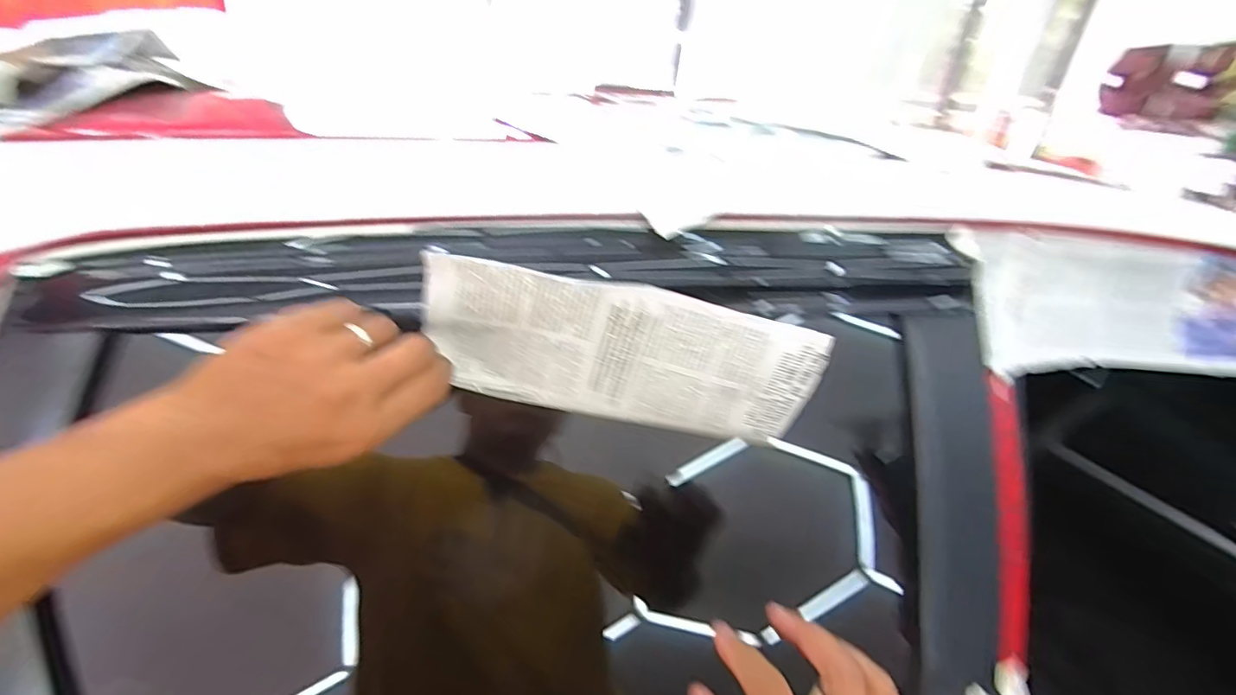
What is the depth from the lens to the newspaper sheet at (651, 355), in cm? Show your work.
Edge pixels: (421, 317), (819, 383)
Actual size parallel to the image plane ≈ 28.5 cm
Size in the image = √((819 − 421)² + (383 − 317)²) = 403 px
Focal length ≈ 520 px
Distance from the camera = focal length × actual size ÷ size in the image = 520 × 28.5 ÷ 403 = 36.8 cm
